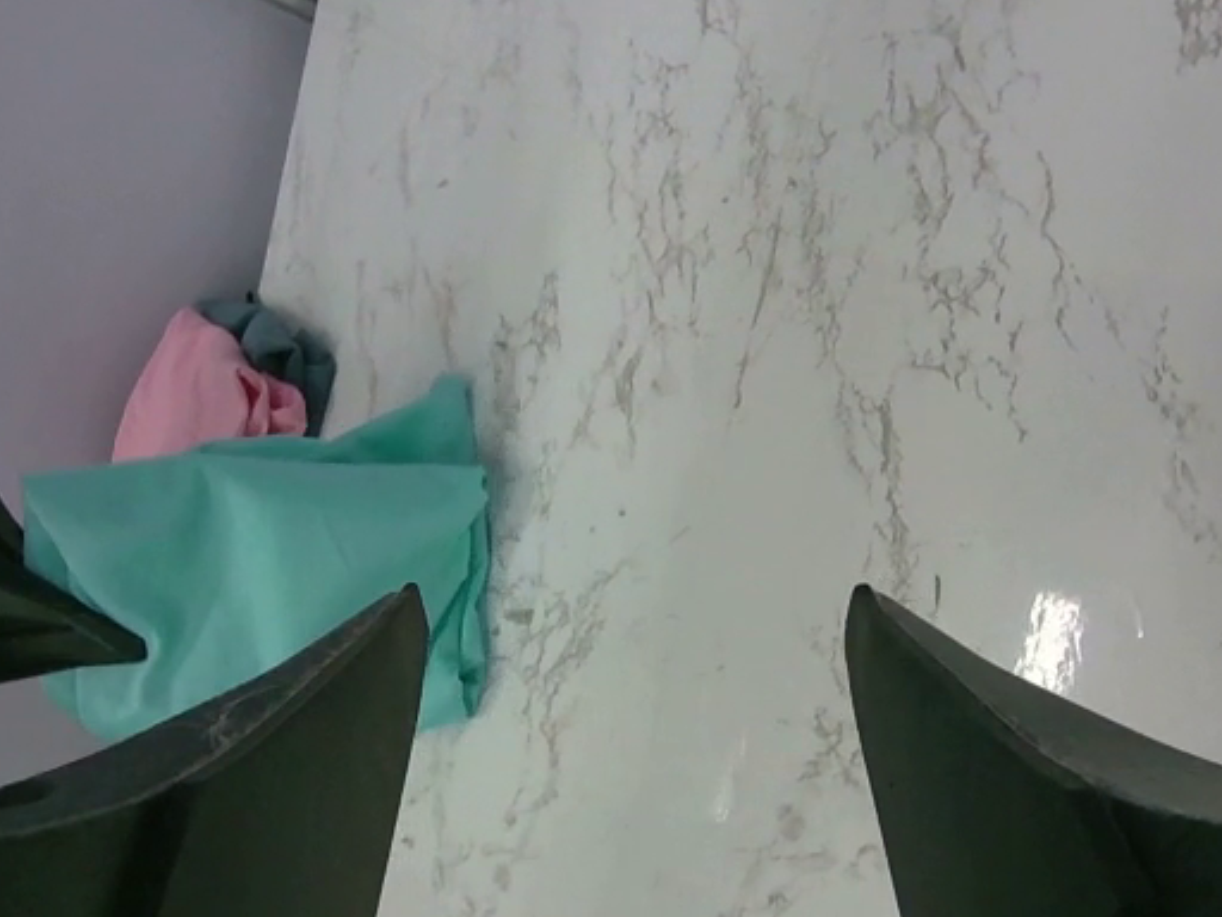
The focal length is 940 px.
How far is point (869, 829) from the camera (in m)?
0.333
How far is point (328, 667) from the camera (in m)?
0.110
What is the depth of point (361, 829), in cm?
11.6
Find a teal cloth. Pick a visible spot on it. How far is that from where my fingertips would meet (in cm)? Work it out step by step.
Where the fingertips would meet: pixel (632, 617), depth ≈ 14.9 cm
Teal cloth: pixel (232, 550), depth ≈ 47.0 cm
Ahead = object depth - fingertip depth = 47.0 - 14.9 = 32.1 cm
Right of the fingertips ≈ -20.7 cm
Down from the fingertips ≈ 1.1 cm
Total distance = √(ahead² + right² + down²) = √(32.1² + (-20.7)² + 1.1²) = 38.2 cm
